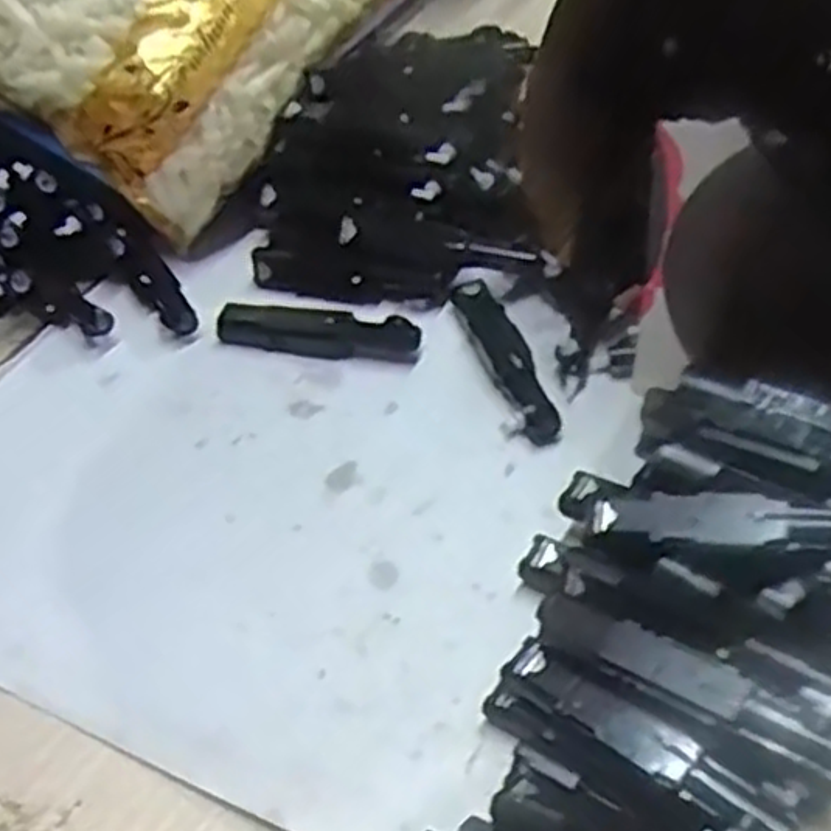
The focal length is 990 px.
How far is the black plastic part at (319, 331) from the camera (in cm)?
58.5
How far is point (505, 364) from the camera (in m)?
0.543
